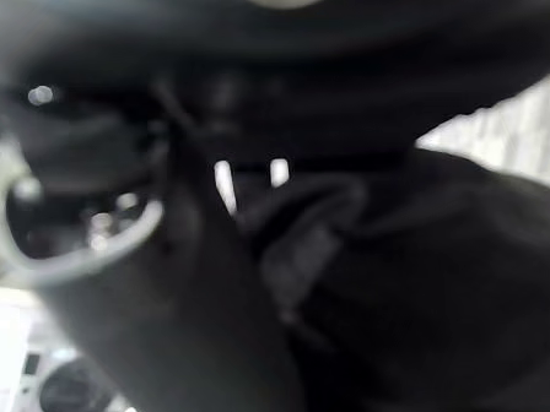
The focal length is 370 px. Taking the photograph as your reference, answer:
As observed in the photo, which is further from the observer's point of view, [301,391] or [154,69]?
[301,391]

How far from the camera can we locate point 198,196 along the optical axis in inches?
2.51

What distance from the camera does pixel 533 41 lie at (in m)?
0.06

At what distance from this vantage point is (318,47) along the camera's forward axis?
0.185 ft

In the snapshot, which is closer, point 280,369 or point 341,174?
point 280,369

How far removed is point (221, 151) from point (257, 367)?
44 mm

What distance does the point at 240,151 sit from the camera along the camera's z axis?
7.7cm

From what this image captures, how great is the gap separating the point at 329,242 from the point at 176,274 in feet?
0.17

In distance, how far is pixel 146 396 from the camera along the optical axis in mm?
70

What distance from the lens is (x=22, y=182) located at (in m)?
0.06

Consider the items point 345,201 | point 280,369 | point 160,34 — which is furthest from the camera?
point 345,201

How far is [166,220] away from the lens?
0.06m

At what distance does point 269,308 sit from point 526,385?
62mm

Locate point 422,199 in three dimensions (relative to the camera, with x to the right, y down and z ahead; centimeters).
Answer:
(4.3, -0.2, 10.4)

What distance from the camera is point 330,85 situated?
0.06m

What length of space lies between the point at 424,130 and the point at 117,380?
0.08 m

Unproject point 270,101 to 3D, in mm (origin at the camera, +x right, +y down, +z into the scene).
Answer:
(-1, -18, 65)

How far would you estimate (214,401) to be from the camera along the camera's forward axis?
0.239 ft

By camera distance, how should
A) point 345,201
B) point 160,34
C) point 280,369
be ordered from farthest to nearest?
1. point 345,201
2. point 280,369
3. point 160,34

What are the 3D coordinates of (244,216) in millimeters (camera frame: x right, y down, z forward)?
(-9, 3, 112)

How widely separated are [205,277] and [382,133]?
4.7 centimetres

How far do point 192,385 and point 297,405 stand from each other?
0.03 meters
